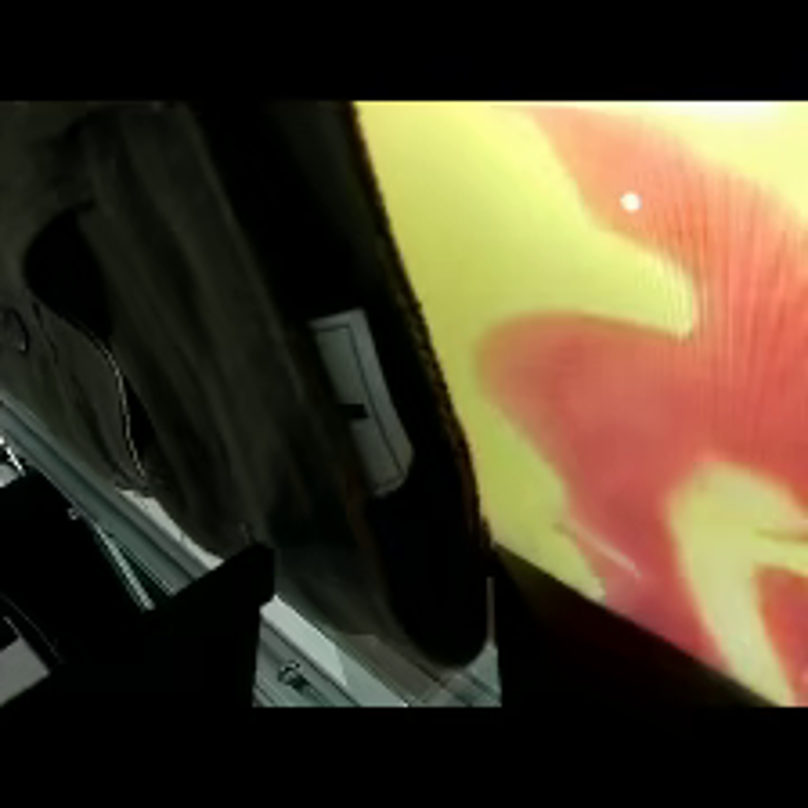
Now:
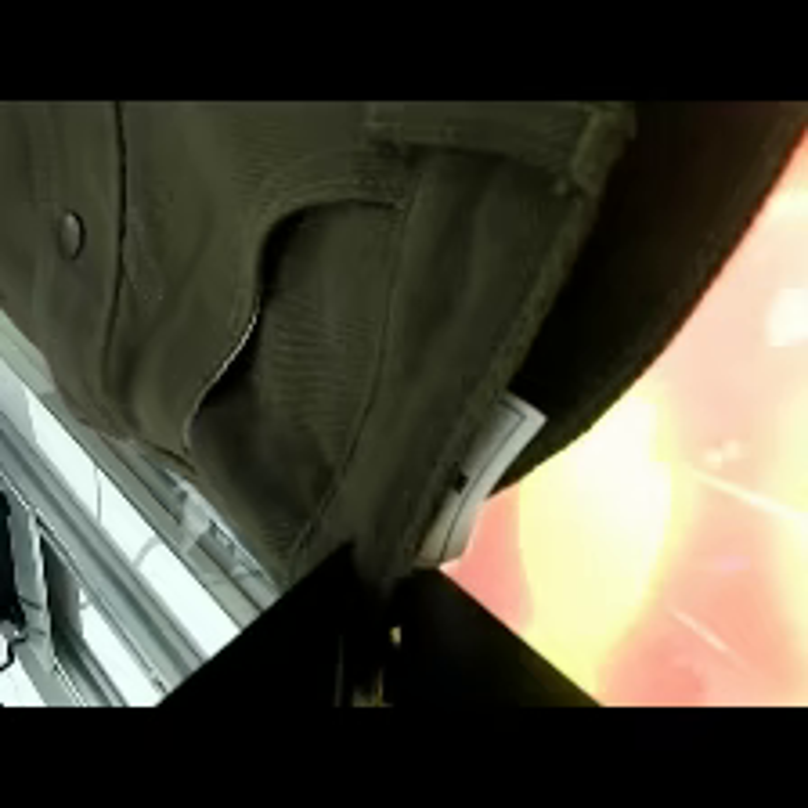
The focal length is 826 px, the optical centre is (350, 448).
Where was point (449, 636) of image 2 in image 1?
on the gripper
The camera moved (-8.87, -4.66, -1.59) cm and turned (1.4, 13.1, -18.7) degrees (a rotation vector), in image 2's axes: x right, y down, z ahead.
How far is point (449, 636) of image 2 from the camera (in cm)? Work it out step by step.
Same point in image 1: it moves with the camera, so can't triangulate
Estimated depth ≈ 12.0 cm
